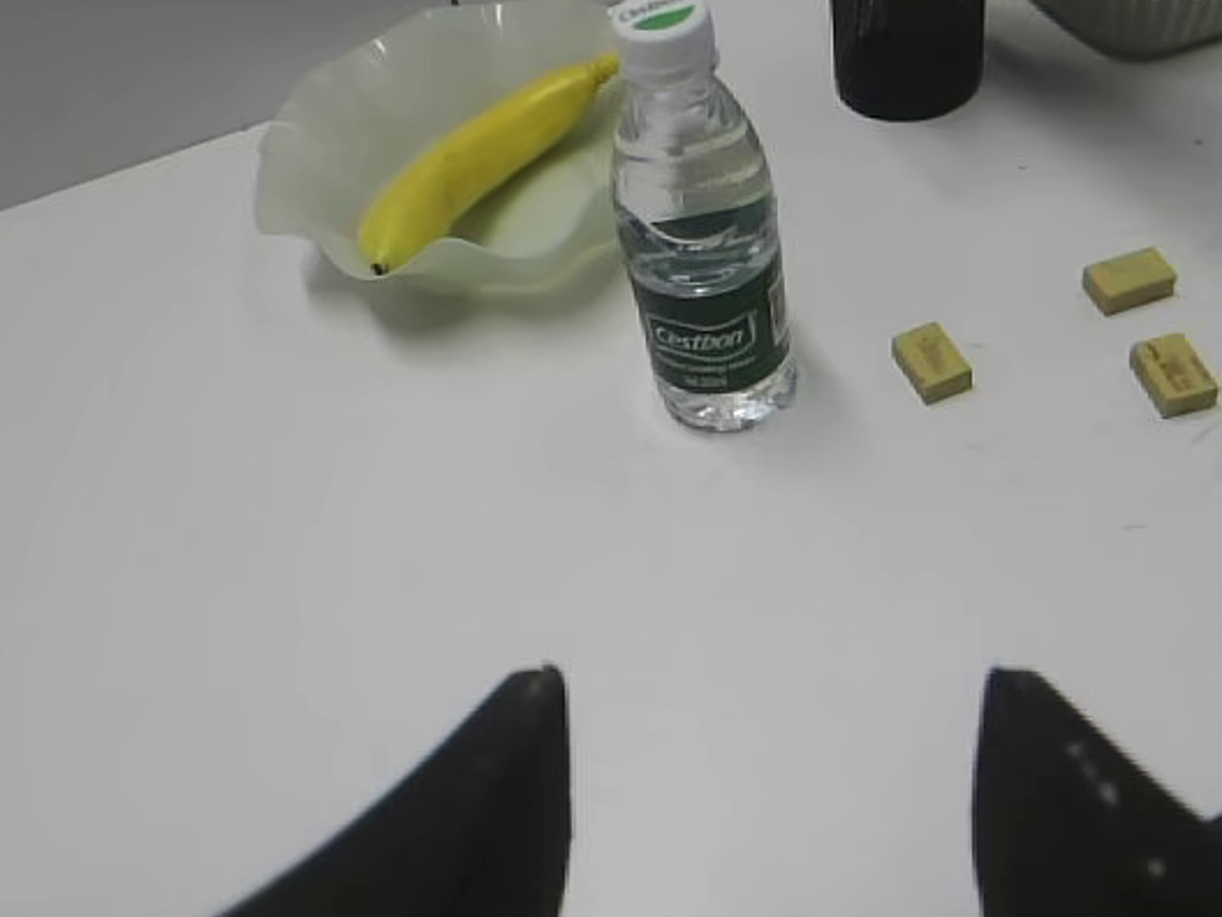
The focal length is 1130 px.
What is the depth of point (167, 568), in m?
0.45
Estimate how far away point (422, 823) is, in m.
0.09
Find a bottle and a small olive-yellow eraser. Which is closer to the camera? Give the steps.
Bottle: at (690, 179), depth ≈ 37.9 cm
Small olive-yellow eraser: at (1135, 279), depth ≈ 47.9 cm
Compare the depths: 37.9 < 47.9
Closer: bottle
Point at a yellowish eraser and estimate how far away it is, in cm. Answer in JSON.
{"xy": [929, 357], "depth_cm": 46.4}
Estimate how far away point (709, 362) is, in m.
0.43
